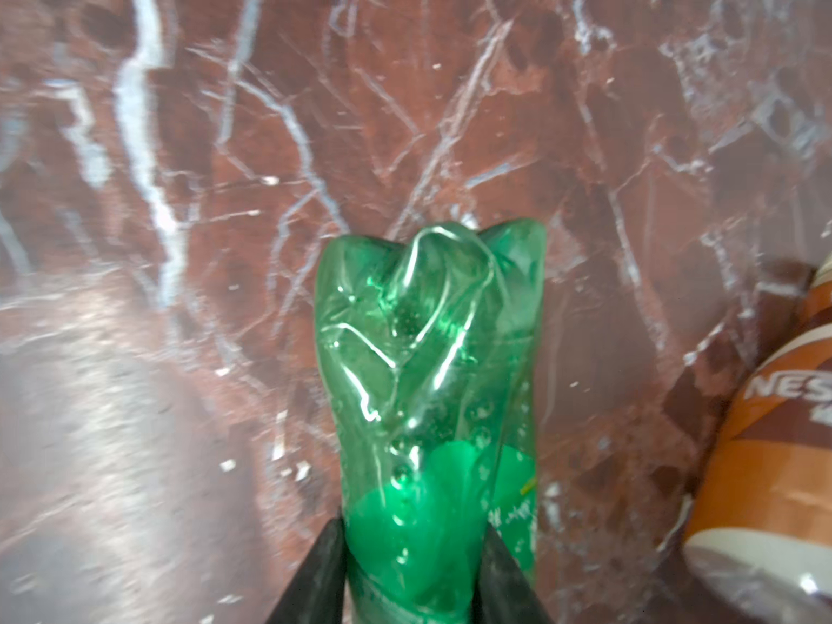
how far is the brown Nescafe bottle near (812, 535) in front of gripper along the direction its pointing
Give it in centimetres. No need to be exact. around 1 centimeter
Is the brown Nescafe bottle near (812, 535) located on the left relative to the gripper in this image? (Y/N) N
